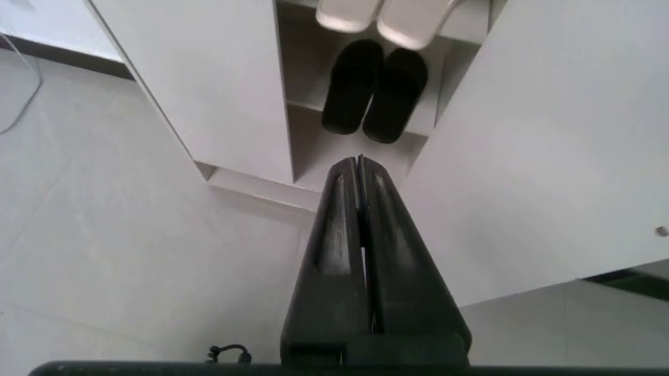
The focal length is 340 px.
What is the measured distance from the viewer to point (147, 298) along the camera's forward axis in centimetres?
86.9

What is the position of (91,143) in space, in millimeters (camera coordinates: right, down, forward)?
(-714, -124, 1013)

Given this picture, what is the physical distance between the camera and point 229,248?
91.0cm

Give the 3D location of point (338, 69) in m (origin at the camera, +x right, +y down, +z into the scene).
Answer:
(0.008, -0.221, 0.655)

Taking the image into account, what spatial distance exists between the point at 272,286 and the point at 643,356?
0.919 m

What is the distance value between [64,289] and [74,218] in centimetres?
18.5

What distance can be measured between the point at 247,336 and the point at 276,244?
0.766 ft

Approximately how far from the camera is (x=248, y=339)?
0.841 metres

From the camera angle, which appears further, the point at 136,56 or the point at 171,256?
the point at 171,256

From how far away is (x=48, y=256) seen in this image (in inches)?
35.27

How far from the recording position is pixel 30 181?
96.6cm

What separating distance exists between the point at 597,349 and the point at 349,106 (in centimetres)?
85.0

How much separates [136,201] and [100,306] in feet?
0.914

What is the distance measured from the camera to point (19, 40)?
1070 mm

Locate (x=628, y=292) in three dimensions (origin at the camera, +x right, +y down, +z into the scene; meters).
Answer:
(0.764, 0.279, 0.893)

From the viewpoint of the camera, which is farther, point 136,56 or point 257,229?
point 257,229

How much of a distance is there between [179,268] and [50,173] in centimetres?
48.1

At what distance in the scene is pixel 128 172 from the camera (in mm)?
980

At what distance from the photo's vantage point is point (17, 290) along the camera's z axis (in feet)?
2.843

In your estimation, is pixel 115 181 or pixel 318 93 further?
pixel 115 181

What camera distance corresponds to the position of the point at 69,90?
3.555ft
